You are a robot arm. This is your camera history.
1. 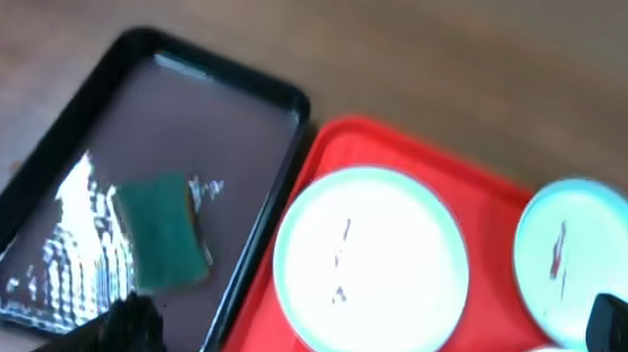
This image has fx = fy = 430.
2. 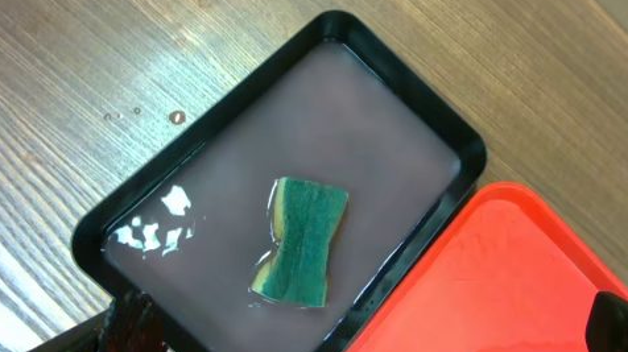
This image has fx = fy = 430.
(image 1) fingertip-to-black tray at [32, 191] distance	36.8 centimetres.
